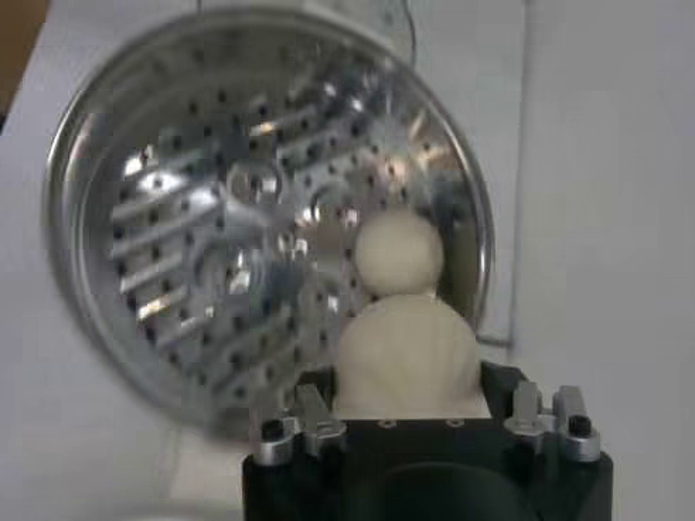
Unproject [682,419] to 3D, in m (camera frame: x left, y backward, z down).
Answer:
(-0.306, -0.393, 0.145)

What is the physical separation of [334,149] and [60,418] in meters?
0.34

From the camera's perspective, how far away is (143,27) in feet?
1.78

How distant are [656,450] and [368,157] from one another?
0.38 meters

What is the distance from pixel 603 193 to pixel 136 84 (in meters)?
0.50

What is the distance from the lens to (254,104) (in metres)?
0.37

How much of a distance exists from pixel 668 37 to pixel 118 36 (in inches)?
24.18

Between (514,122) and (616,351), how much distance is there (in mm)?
385

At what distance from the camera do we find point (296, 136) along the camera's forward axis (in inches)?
14.91

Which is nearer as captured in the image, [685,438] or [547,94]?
[685,438]

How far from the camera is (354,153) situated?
391mm

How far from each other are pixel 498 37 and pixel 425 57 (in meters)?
0.16

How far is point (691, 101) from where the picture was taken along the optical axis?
1.505 ft

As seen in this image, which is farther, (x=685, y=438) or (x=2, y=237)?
(x=2, y=237)

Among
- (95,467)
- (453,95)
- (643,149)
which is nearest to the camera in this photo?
(95,467)

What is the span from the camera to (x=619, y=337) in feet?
1.56

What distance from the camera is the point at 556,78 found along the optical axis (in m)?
0.66

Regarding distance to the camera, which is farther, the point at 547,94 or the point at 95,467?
the point at 547,94

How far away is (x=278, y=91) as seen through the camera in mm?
372

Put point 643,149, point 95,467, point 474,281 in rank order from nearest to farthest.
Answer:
point 474,281, point 95,467, point 643,149

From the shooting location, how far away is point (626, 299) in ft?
1.57

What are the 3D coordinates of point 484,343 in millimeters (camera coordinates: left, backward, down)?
(-182, -602, 109)

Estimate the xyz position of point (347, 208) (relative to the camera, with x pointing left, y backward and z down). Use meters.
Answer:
(-0.001, -0.385, -0.042)
